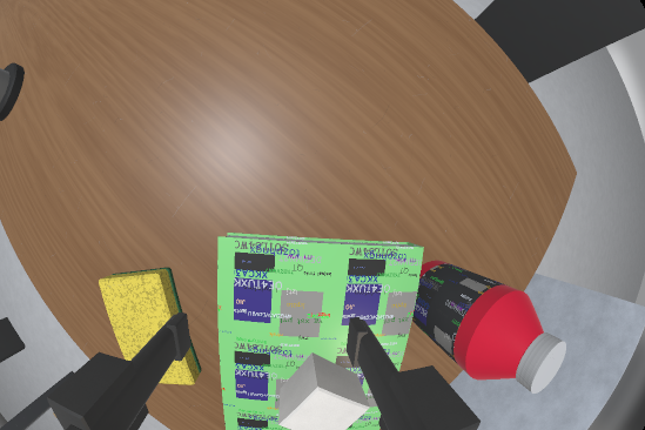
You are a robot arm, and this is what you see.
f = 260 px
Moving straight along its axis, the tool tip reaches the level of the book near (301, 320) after 0.9 inches.
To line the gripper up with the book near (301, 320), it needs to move 0.9 inches right.
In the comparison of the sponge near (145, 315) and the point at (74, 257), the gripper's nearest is the sponge near (145, 315).
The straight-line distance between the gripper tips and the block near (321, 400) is 2.1 inches.
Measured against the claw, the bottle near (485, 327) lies right.
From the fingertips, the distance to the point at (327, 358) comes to 2.4 inches.
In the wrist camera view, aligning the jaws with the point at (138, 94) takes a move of 4.9 inches left and 7.3 inches up.
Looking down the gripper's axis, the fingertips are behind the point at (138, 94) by 2.2 inches.
